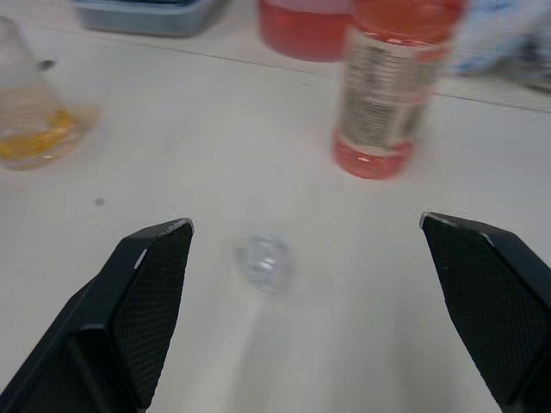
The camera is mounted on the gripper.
Checking: how far is pixel (254, 36) from my camera right now? In mm, please. Number only. Answer: 417
Farther one, pixel (201, 40) or pixel (381, 30)? Answer: pixel (201, 40)
What's the camera depth reading for pixel (58, 156)? In mm, please. Number only. Answer: 280
Estimate the distance that separates pixel (381, 30) and pixel (254, 36). In mm, please. Number only. Answer: 269
Camera distance of pixel (457, 307)? In mm, please. Number only. Answer: 84
Tell me: pixel (44, 135) or pixel (414, 69), which is nearer the camera? Answer: pixel (414, 69)
Please compute the straight-line distance between pixel (58, 156) and pixel (201, 40). In mm, please. Number only. Answer: 228
